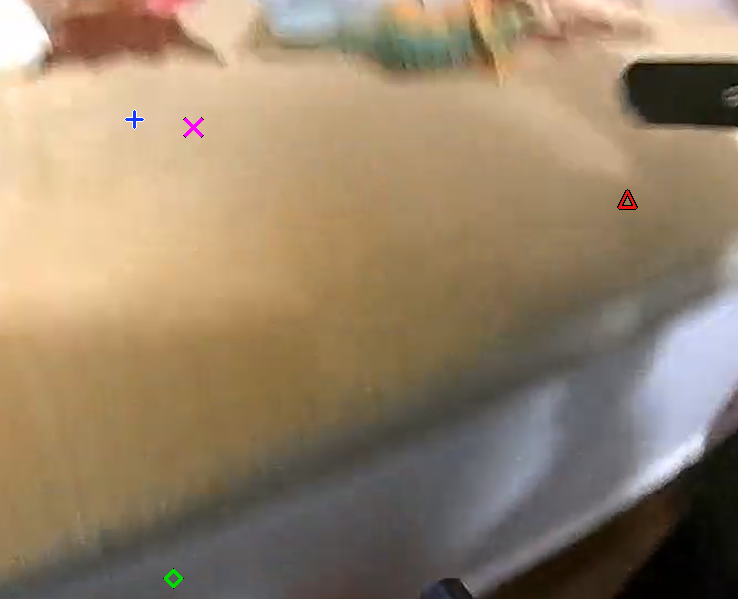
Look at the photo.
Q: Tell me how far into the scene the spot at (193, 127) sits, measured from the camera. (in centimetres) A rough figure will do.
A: 24 cm, roughly.
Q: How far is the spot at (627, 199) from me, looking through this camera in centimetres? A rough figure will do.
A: 24 cm, roughly.
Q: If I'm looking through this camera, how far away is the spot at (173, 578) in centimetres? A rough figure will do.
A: I'd say 24 cm.
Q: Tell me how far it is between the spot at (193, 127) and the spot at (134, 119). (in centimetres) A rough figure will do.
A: I'd say 3 cm.
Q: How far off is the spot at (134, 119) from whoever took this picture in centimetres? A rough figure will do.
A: 25 cm, roughly.
